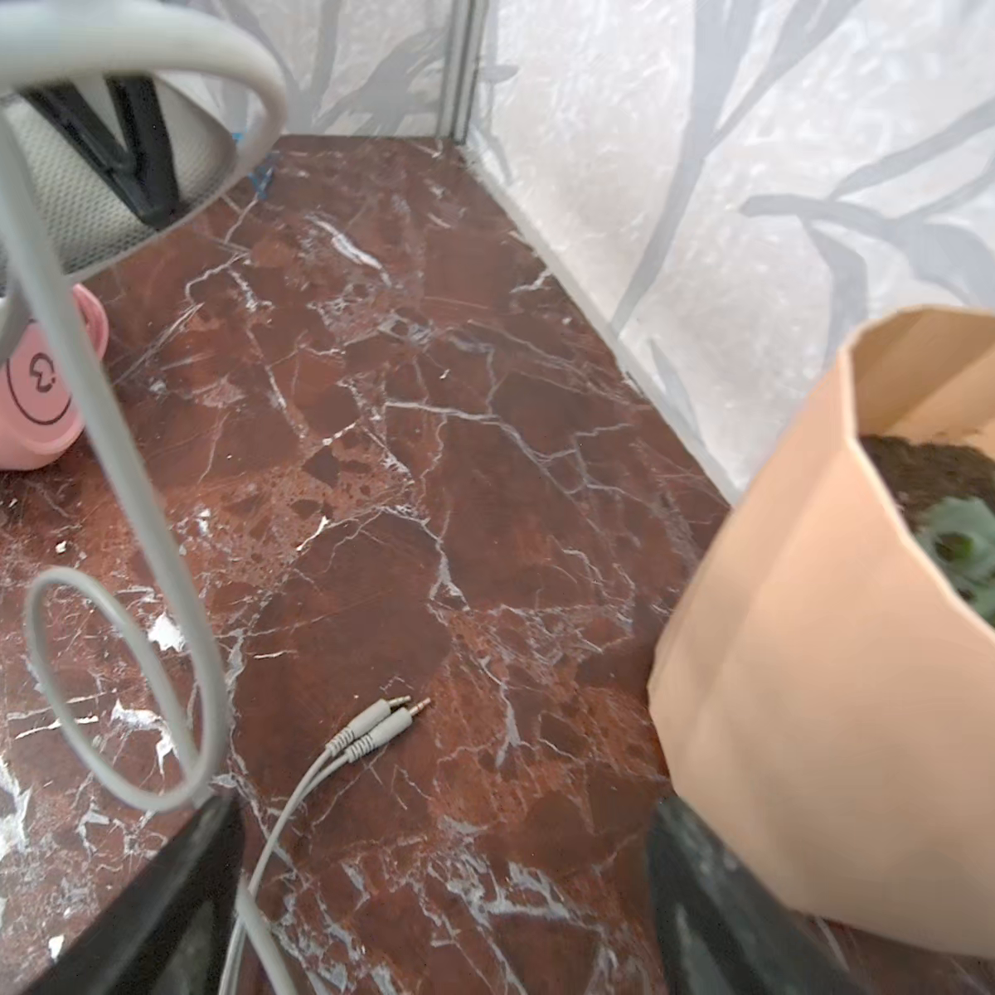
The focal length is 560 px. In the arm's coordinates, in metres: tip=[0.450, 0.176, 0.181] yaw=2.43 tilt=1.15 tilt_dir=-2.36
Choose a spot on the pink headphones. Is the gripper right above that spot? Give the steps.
Pink headphones: at (31, 388)
Where the gripper would land: (363, 917)
Error right in the picture ≈ -0.192 m
Error up in the picture ≈ 0.210 m
Picture right, in the arm's axes = (cos(yaw), sin(yaw)) = (cos(2.43), sin(2.43)) = (-0.757, 0.653)
Picture up, in the arm's axes = (-sin(yaw), cos(yaw)) = (-0.653, -0.757)
Move = error right × picture right + error up × picture up = -0.192 × (-0.757, 0.653) + 0.210 × (-0.653, -0.757) = (0.008, -0.284) m
Target = tip + move = (0.450, 0.176) + (0.008, -0.284) = (0.458, -0.108) m
Length of the move = √(0.008² + (-0.284)²) = 0.284 m
Lined up (within 0.02 m)? 0.284 ≥ 0.02, so no
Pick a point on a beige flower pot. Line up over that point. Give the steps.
Beige flower pot: at (869, 689)
Where the gripper would land: (363, 917)
Error right in the picture ≈ 0.125 m
Error up in the picture ≈ 0.038 m
Picture right, in the arm's axes = (cos(yaw), sin(yaw)) = (cos(2.43), sin(2.43)) = (-0.757, 0.653)
Picture up, in the arm's axes = (-sin(yaw), cos(yaw)) = (-0.653, -0.757)
Move = error right × picture right + error up × picture up = 0.125 × (-0.757, 0.653) + 0.038 × (-0.653, -0.757) = (-0.119, 0.053) m
Target = tip + move = (0.450, 0.176) + (-0.119, 0.053) = (0.331, 0.229) m
Length of the move = √((-0.119)² + 0.053²) = 0.130 m
Lined up before moving (within 0.02 m)? 0.130 ≥ 0.02, so no
